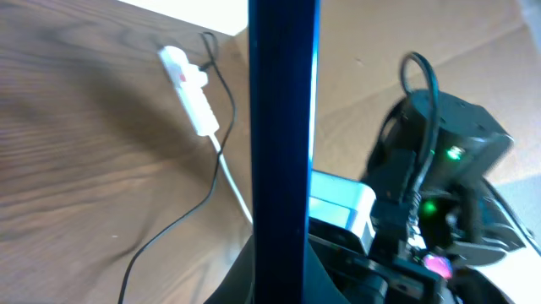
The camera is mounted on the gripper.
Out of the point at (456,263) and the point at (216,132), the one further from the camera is the point at (216,132).
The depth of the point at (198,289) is 45.4 cm.
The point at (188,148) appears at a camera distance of 56.6 cm.
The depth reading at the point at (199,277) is 46.7 cm.
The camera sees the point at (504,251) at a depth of 21.0 cm.
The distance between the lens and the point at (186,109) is 60.9 cm.
